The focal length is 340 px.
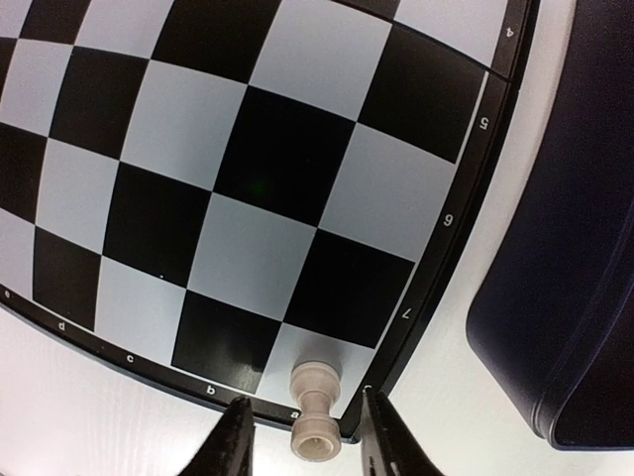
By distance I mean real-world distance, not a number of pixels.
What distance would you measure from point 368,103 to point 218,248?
59mm

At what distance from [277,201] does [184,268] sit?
0.035 m

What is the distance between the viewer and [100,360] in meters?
0.107

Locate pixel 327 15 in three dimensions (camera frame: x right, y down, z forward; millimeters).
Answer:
(5, -62, 81)

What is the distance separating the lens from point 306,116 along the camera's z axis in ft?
0.291

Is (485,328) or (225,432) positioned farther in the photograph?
(485,328)

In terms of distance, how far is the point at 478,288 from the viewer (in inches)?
4.66

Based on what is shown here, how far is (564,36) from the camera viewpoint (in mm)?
94

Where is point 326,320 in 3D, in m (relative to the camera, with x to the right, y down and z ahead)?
(0.005, 0.026, 0.104)

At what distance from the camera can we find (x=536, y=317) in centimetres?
8.4

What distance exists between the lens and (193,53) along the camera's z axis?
0.083 m

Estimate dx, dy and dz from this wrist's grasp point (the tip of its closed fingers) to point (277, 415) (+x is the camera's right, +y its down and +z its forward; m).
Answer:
(-0.011, 0.013, 0.020)

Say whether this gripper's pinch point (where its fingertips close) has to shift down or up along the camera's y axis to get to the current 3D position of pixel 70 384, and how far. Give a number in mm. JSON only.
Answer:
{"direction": "down", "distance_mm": 20}

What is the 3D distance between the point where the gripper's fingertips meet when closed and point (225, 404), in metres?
0.036

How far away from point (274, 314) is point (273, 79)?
0.226ft

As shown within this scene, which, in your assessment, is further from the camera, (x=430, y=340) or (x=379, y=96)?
(x=430, y=340)

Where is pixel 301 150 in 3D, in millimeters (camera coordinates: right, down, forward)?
(-2, -24, 91)

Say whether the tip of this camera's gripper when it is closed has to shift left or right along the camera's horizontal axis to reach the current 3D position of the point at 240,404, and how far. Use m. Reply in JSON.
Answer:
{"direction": "left", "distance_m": 0.019}

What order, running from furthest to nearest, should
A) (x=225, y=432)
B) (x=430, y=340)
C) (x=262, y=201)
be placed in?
(x=430, y=340), (x=262, y=201), (x=225, y=432)

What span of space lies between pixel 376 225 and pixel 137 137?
0.075 m

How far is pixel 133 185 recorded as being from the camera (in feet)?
0.302

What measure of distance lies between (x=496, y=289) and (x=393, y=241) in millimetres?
46

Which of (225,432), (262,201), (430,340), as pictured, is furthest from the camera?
(430,340)

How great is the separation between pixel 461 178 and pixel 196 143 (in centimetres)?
7.7

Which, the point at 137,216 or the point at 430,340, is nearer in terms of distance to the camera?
the point at 137,216

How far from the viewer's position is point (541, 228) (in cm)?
9.5

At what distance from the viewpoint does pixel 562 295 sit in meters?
0.077
